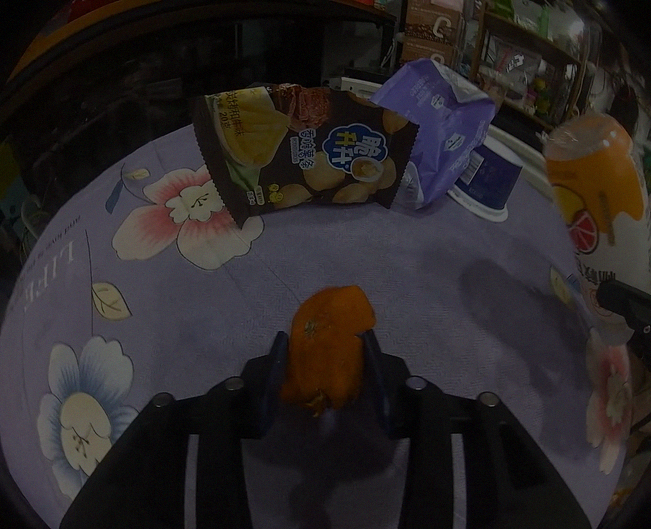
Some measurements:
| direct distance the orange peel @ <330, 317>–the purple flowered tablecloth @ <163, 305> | 4 in |
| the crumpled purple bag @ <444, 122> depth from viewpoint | 7 in |
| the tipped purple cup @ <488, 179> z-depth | 7 in |
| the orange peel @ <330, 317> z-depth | 4 in |
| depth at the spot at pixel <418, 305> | 6 in |
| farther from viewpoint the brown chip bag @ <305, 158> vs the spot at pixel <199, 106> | the brown chip bag @ <305, 158> |
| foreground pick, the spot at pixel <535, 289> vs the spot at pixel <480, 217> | the spot at pixel <535, 289> |
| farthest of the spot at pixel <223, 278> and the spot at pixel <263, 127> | the spot at pixel <223, 278> |
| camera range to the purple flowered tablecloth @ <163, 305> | 5 in |
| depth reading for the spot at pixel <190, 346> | 5 in |
